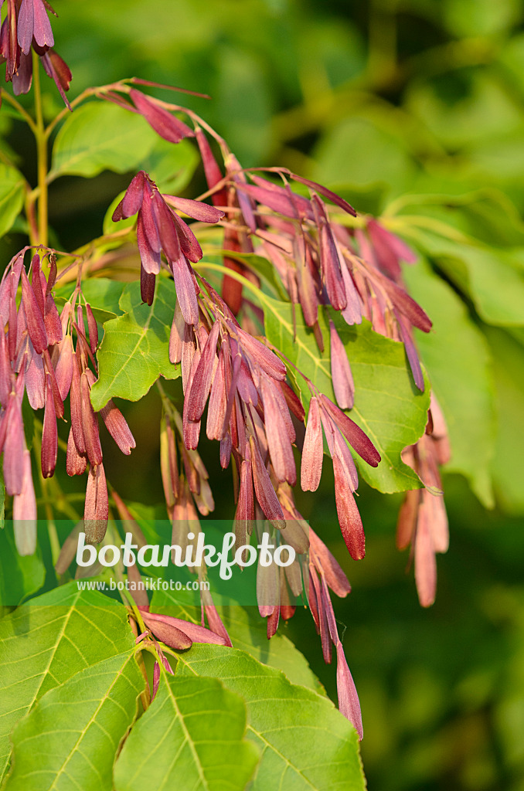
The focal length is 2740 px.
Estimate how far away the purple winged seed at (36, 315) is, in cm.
67.9
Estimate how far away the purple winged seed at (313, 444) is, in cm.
69.1
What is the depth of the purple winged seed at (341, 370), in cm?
71.3
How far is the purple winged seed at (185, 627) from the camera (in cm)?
70.2
